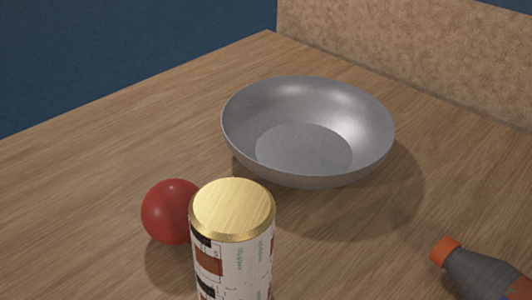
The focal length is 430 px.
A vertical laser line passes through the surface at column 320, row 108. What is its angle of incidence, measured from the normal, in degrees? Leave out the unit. 39
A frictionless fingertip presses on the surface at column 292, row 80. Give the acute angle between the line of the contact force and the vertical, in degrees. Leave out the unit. 81
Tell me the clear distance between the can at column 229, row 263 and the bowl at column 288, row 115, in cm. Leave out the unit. 8.7
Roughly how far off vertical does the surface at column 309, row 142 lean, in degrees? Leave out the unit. 90
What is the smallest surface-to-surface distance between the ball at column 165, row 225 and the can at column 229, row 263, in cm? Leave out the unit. 3.0
